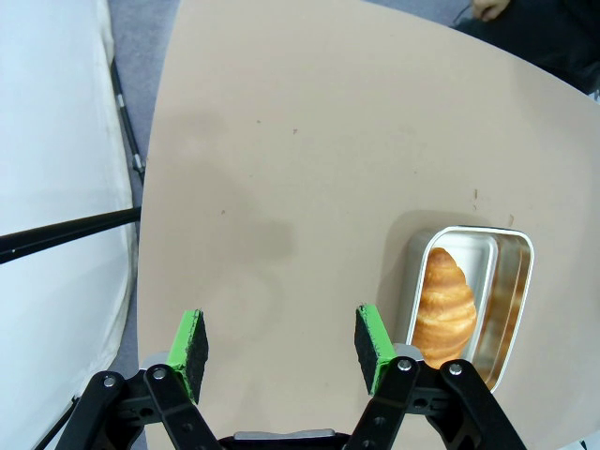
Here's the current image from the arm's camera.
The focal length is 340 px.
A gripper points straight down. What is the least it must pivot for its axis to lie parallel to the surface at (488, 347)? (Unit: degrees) 6
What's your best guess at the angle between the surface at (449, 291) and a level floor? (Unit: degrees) 21
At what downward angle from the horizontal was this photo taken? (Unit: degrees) 82
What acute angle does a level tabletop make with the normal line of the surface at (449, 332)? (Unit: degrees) 83
